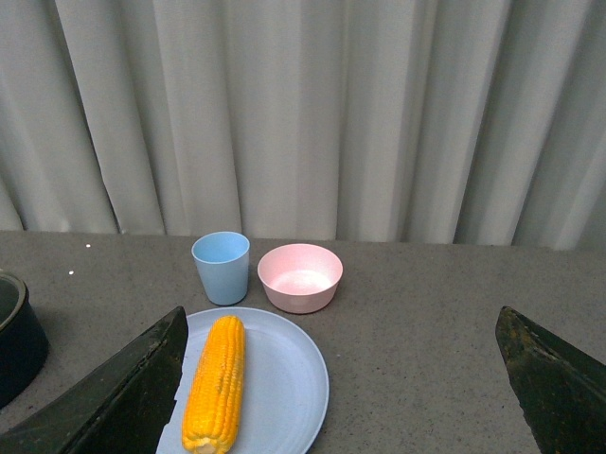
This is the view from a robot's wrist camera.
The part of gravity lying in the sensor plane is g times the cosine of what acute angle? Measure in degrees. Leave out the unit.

30

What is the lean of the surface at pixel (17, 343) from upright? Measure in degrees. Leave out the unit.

5

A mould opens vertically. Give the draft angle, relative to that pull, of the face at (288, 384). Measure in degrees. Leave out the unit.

86

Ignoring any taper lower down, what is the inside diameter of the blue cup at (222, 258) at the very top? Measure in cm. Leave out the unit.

7.0

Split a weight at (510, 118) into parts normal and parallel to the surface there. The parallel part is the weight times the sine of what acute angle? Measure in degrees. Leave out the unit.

88

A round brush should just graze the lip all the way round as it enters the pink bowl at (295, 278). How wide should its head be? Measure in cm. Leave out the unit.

10.8

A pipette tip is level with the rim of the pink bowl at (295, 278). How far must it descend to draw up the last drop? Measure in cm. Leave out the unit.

4.2

